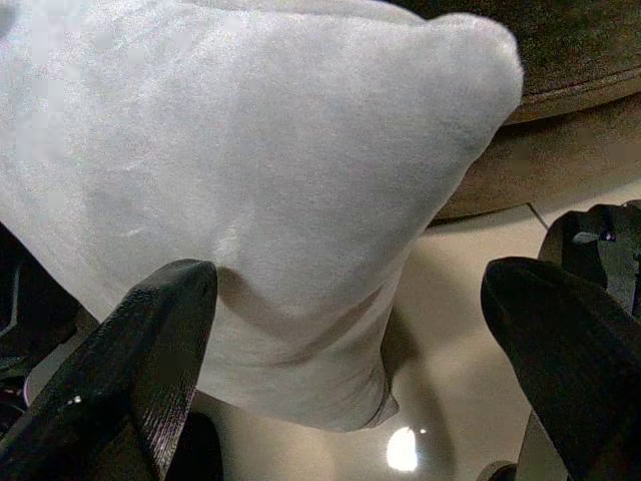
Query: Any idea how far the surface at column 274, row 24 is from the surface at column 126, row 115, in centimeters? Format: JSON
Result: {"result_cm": 4.8}
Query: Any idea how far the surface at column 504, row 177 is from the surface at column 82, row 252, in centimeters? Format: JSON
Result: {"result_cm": 37.2}
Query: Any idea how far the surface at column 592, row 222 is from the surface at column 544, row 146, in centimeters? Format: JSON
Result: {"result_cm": 21.3}
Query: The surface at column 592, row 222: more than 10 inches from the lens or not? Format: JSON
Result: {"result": false}
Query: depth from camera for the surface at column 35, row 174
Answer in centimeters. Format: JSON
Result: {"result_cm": 12.8}
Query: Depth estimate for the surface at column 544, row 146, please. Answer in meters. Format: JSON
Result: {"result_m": 0.339}
